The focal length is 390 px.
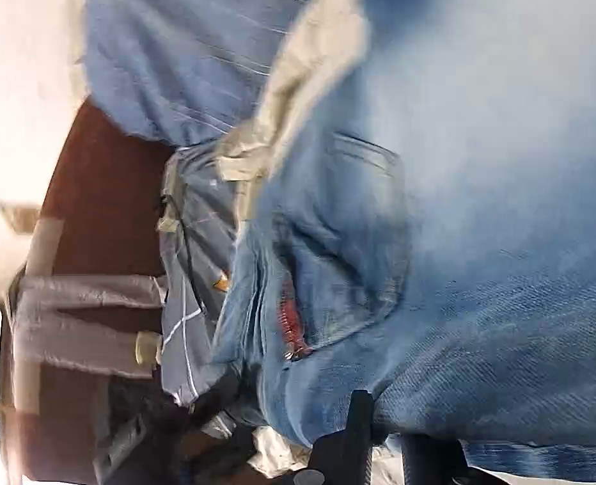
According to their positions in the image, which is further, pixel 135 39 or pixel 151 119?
pixel 151 119

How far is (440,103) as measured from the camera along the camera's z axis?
0.413 ft

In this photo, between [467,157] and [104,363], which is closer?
[467,157]

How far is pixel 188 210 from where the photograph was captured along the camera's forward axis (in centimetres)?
76.6

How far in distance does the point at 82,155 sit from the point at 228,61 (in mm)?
509

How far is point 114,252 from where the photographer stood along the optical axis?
0.843 metres

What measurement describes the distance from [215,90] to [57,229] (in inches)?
19.14

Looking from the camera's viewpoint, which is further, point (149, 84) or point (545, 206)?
point (149, 84)

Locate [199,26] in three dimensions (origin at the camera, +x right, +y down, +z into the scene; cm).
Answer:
(-17.0, -33.9, 54.1)

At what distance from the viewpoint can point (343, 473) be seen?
0.080 m

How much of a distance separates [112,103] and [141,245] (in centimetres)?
33.2

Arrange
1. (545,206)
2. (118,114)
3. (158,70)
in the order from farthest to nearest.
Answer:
(118,114) > (158,70) > (545,206)

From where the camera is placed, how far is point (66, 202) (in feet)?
2.679

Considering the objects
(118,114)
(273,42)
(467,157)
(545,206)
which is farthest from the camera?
(118,114)

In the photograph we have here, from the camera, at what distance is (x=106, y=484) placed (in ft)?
0.655

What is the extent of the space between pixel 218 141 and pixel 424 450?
2.356 feet

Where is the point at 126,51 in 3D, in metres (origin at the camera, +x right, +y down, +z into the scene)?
(-0.332, -0.356, 0.620)

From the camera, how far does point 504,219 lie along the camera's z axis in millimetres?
104

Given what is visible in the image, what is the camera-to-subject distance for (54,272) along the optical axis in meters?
0.766

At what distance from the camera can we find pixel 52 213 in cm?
79.5

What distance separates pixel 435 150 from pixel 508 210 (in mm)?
38

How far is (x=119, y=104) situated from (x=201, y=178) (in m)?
0.272

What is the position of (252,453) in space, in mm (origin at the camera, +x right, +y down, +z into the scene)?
(-39, 149, 254)
